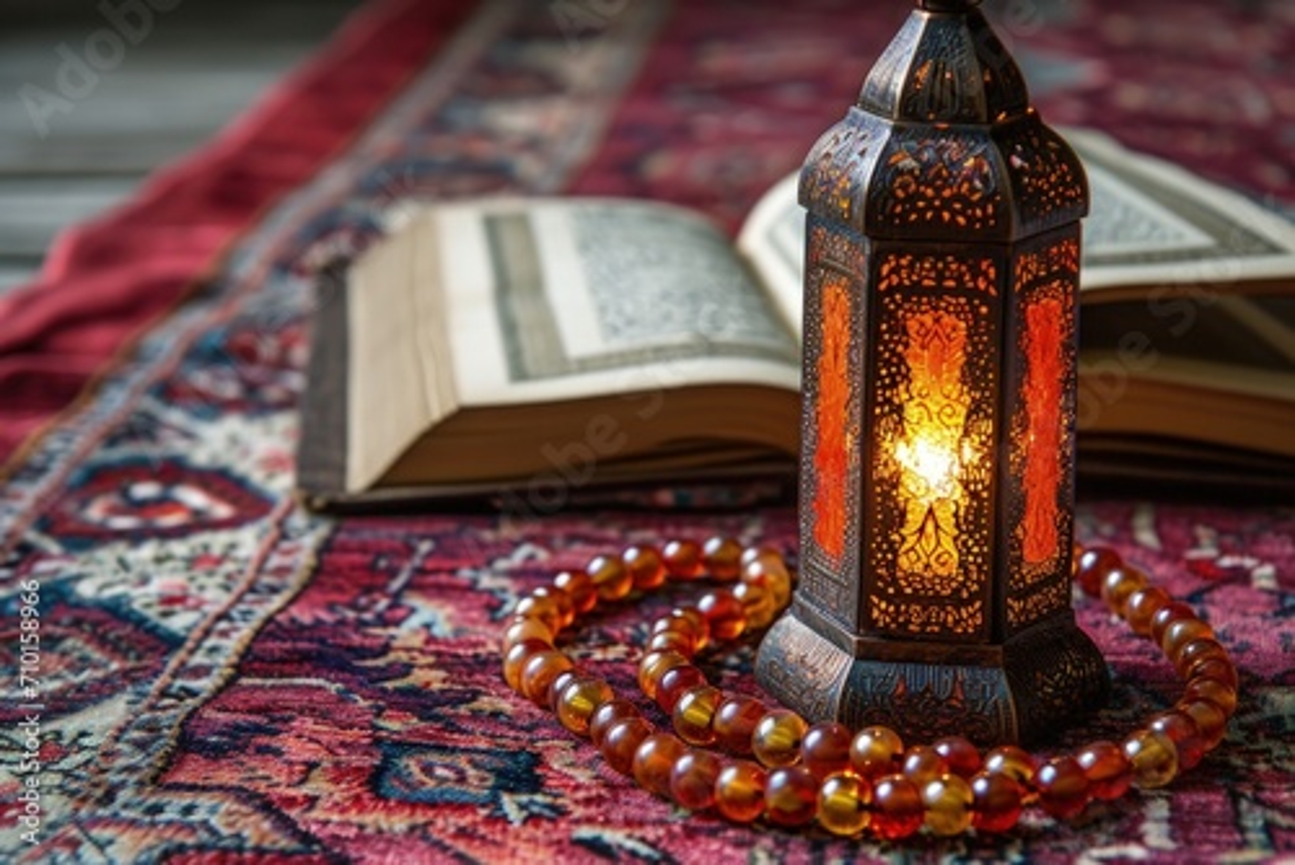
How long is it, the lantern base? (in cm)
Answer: Roughly 7.4 cm.
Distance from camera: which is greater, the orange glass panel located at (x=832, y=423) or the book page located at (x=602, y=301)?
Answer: The book page, it's more distant.
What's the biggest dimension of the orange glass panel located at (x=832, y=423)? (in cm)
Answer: 5.8 cm or so.
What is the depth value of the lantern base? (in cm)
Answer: Approximately 68.3 cm.
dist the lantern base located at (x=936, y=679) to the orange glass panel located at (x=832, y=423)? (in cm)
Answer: Somewhere around 5.8 cm.
